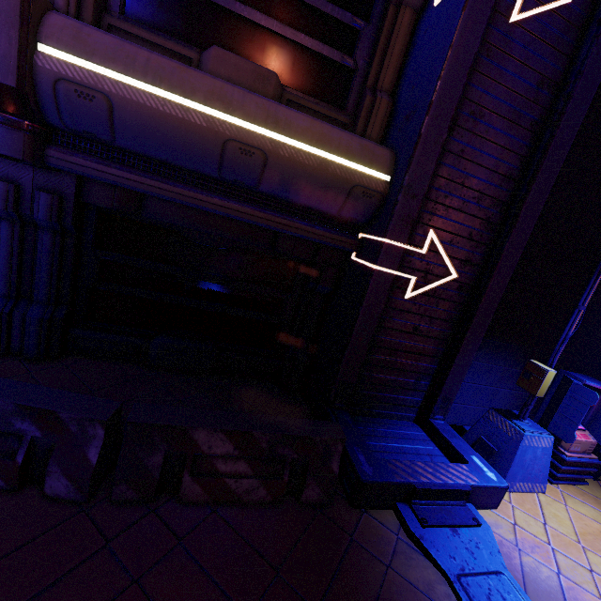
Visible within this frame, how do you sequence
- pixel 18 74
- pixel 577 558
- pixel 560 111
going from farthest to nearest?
pixel 560 111 → pixel 577 558 → pixel 18 74

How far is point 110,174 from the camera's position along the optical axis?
4.04m

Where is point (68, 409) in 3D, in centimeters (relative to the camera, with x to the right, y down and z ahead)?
(-227, 107, 293)

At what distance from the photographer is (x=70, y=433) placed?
2959mm

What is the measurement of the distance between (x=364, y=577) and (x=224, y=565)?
4.71 ft

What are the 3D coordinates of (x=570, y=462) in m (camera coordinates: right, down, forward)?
(4.92, 2.95, 5.48)

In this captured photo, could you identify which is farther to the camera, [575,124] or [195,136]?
[575,124]

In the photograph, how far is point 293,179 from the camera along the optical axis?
4328mm

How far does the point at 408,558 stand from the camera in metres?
3.41

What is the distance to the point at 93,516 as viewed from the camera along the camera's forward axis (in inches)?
114

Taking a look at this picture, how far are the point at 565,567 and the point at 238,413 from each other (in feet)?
15.4

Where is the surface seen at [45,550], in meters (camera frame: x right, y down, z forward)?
(-2.17, 2.13, 2.56)

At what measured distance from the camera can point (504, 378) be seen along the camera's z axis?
6402mm

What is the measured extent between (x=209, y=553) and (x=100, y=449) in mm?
1468

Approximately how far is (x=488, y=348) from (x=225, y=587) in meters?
5.81

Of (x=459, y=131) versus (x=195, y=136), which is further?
(x=459, y=131)

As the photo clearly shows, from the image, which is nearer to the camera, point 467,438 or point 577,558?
point 577,558

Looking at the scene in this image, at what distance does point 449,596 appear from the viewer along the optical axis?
10.3 ft

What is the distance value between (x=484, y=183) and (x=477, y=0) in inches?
88.5

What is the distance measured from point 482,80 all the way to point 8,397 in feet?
22.5

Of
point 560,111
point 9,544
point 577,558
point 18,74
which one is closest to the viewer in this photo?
point 9,544

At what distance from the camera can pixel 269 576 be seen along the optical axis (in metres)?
2.85

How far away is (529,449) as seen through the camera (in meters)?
4.99
